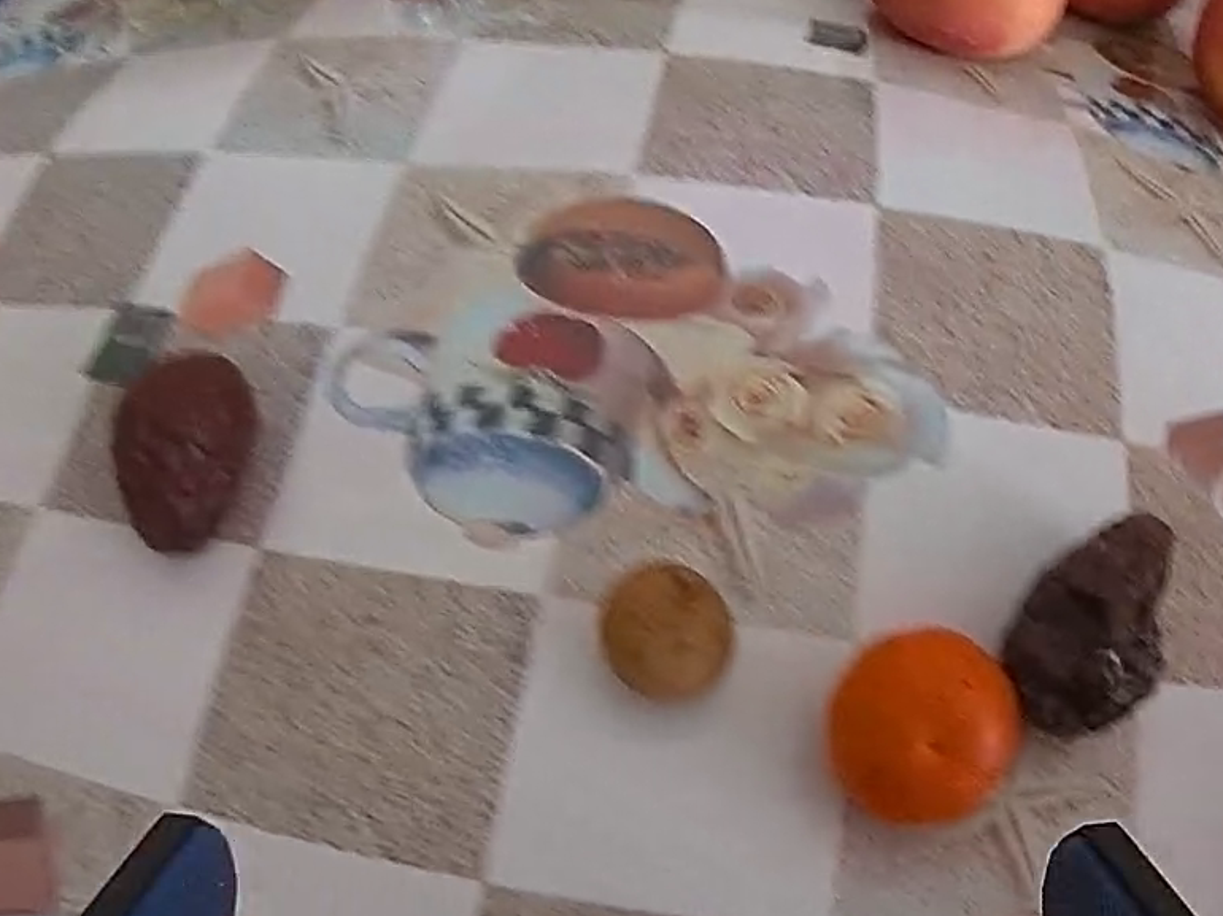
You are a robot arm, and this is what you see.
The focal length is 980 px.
1. After exchanging the two side halves of this picture, would the right half contain the round orange mandarin at (x=920, y=723)? Answer in JSON.
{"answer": "no"}
2. In the picture, if the small tan round fruit at (x=666, y=634) slid a little to the right, would the sideways gap between the small tan round fruit at (x=666, y=634) and the round orange mandarin at (x=920, y=723) widen? Answer in JSON.
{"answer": "no"}
3. The arm sets a ruler down so it separates the wrinkled dark brown avocado at (x=1087, y=624) from the small tan round fruit at (x=666, y=634). Which side of the ruler is the wrinkled dark brown avocado at (x=1087, y=624) on in the image, left or right? Answer in JSON.
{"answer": "right"}
4. If the wrinkled dark brown avocado at (x=1087, y=624) were slid sideways to the farther side edge of the photo, which edge would it reach, right or left? Answer in JSON.
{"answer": "left"}
